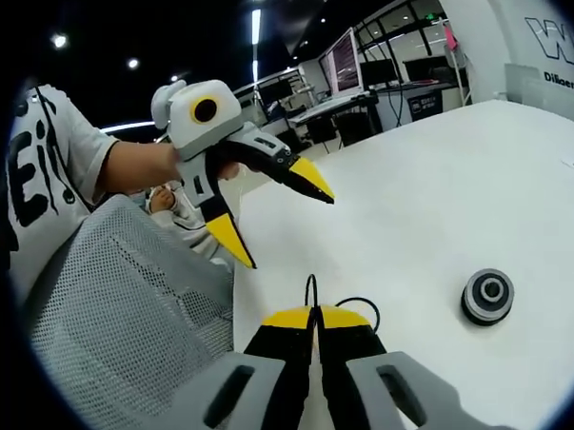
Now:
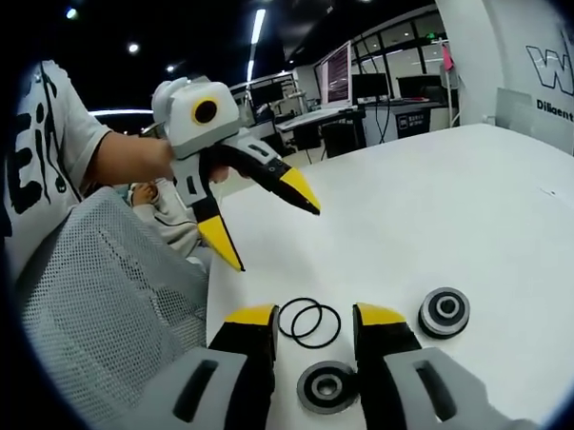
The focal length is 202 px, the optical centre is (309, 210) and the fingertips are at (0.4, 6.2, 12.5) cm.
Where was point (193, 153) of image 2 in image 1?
[199, 153]
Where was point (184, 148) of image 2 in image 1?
[189, 149]
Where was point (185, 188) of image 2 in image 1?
[192, 189]
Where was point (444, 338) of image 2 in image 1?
[488, 325]
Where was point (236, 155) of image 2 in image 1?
[243, 150]
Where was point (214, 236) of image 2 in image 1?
[223, 234]
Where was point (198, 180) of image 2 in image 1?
[205, 179]
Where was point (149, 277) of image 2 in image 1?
[172, 281]
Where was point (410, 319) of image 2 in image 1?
[450, 306]
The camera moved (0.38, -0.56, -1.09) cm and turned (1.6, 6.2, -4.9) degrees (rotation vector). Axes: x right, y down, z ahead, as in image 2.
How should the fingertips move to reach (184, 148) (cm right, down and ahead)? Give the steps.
Match in image 1: (189, 149)
Lens distortion: too large to triangulate
Depth: about 15.9 cm
Right of the camera: about -11.9 cm
Down from the camera: about -5.9 cm
Offset = (right, down, depth) - fingertips = (-11.9, -5.9, 15.9) - (0.4, 6.2, 12.5) = (-12.3, -12.1, 3.4) cm
Between the fingers? no
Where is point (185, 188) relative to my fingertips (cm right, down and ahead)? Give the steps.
Match in image 1: (192, 189)
Lens distortion: too large to triangulate
Depth: about 15.6 cm
Right of the camera: about -11.1 cm
Down from the camera: about -2.0 cm
Offset = (right, down, depth) - fingertips = (-11.1, -2.0, 15.6) - (0.4, 6.2, 12.5) = (-11.5, -8.2, 3.1) cm
Between the fingers? no
